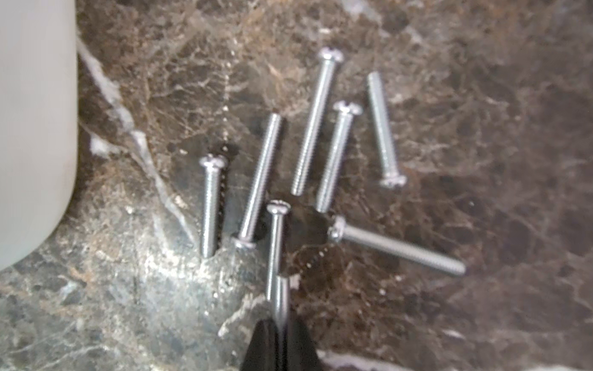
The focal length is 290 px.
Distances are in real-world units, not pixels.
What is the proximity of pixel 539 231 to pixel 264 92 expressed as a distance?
97 mm

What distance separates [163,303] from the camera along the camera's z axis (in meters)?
0.107

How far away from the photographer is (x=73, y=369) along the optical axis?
0.113m

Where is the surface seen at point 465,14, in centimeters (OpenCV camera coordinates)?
(5.0, -4.8, 8.8)

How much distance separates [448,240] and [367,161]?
3.6 cm

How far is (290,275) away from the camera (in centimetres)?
10.3

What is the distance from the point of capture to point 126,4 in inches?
3.60

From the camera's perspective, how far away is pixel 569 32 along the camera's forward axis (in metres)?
0.088

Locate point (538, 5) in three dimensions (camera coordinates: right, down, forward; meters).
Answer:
(0.070, -0.049, 0.087)

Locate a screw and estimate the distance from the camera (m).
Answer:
[275, 245], 0.098 m

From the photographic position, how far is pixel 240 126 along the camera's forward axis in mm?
96

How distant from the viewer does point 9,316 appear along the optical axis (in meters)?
0.111

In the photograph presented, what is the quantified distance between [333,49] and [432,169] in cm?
4.8

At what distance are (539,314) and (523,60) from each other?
0.247 feet

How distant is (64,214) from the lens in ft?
0.339
